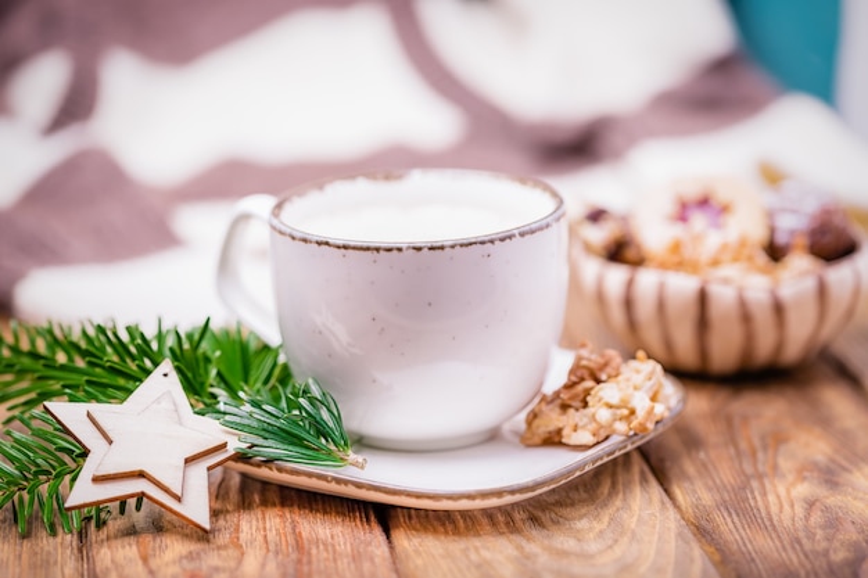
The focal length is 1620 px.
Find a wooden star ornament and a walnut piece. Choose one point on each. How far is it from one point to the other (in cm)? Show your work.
Wooden star ornament: pixel (147, 448), depth ≈ 51.1 cm
Walnut piece: pixel (599, 401), depth ≈ 55.1 cm
Gap across the image ≈ 14.7 cm
Depth gap = 55.1 − 51.1 = 4.0 cm
Distance = √(gap across the image² + depth gap²) = √(14.7² + 4.0²) = 15.2 cm
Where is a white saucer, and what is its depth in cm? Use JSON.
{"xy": [463, 466], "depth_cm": 54.2}
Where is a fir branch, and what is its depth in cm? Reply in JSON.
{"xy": [290, 426], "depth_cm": 52.6}
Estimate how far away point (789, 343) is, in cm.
63.5
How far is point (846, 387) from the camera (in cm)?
64.4
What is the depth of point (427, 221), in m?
0.583
